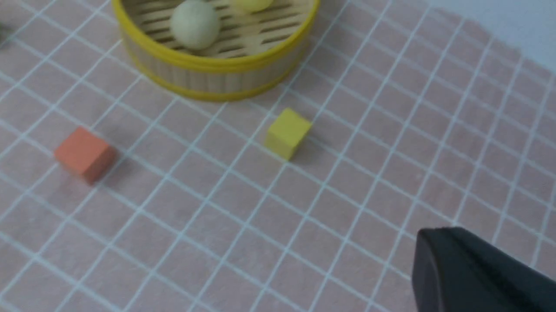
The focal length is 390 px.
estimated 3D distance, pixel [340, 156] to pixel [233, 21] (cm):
20
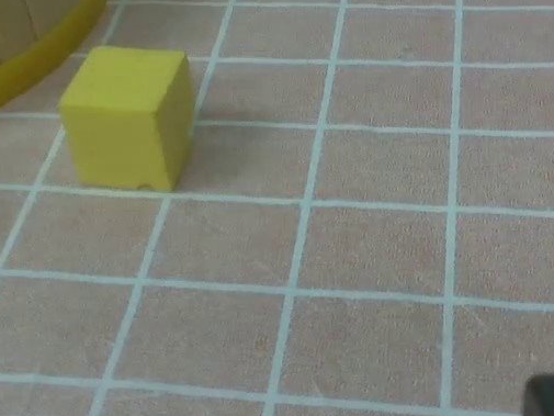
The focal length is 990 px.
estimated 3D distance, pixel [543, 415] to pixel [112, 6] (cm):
37
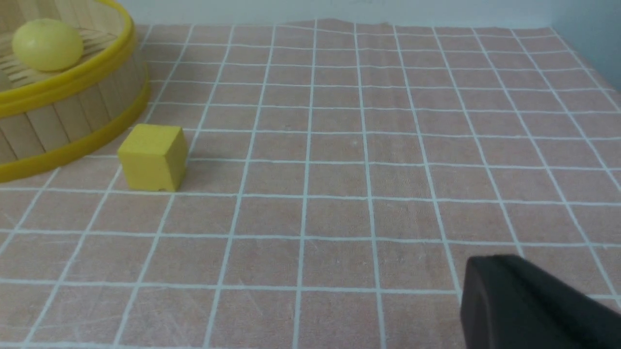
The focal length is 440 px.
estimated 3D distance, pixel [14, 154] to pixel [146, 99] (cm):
12
